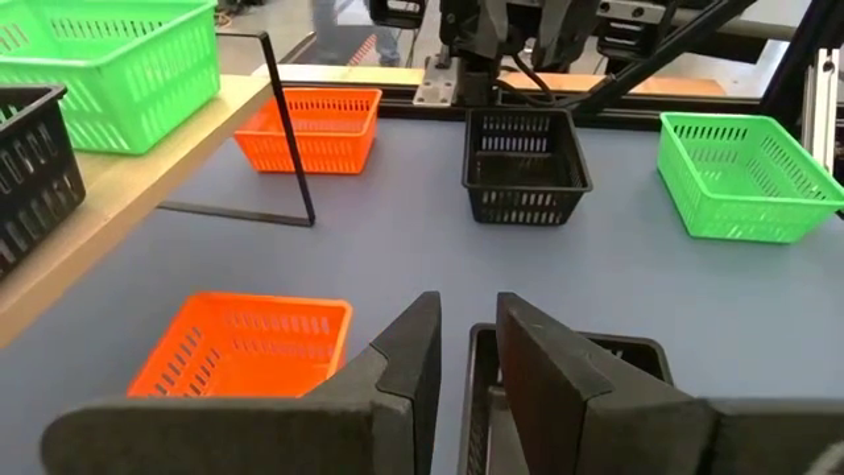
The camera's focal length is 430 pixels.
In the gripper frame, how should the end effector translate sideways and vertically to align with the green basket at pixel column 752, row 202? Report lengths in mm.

255 mm right, 32 mm down

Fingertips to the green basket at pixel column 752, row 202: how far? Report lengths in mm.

350 mm

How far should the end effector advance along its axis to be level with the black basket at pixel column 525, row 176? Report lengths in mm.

368 mm

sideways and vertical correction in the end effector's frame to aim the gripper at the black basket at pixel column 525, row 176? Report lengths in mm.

98 mm right, 37 mm down

